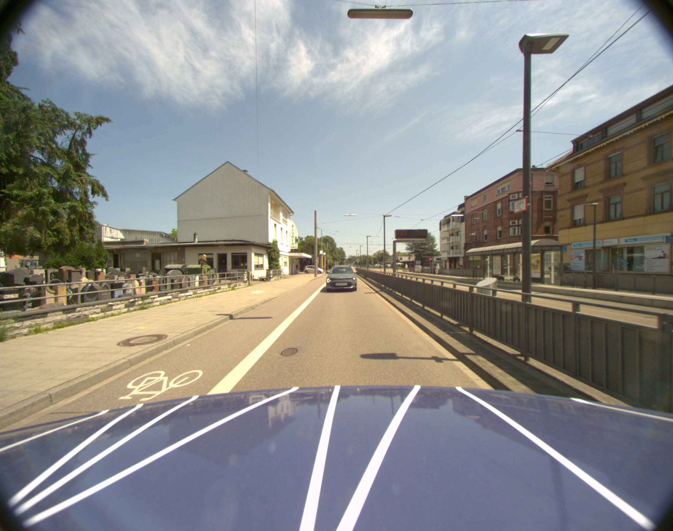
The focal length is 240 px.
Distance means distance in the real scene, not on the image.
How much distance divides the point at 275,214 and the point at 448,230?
127 ft

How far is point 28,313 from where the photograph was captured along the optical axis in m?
6.08

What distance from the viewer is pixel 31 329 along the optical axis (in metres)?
4.95

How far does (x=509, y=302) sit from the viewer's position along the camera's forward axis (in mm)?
3552

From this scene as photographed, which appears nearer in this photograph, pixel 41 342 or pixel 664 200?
pixel 41 342

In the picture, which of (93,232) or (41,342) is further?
(93,232)

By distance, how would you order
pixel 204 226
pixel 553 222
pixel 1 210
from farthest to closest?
pixel 553 222 > pixel 204 226 > pixel 1 210

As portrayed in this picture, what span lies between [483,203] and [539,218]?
32.3 ft

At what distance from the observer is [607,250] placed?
2149cm

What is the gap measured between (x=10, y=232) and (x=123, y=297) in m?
3.25

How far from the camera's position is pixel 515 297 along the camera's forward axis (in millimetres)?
12592

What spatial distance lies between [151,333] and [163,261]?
73.7ft

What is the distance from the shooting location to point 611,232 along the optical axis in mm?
20814

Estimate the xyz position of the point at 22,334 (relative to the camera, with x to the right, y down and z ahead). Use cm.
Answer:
(-638, 134, 479)

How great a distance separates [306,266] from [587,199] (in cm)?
4503

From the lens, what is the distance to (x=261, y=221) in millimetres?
26960

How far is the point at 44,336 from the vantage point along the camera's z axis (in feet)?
16.9

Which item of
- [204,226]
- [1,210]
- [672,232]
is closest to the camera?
[1,210]

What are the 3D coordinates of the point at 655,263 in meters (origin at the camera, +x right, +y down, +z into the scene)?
(23.86, -0.37, 17.72)

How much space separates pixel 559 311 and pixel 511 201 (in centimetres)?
3042

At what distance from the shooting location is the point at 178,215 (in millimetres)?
29913

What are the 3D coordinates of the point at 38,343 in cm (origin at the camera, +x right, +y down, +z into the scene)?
(-618, 155, 488)

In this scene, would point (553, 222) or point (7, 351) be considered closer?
point (7, 351)
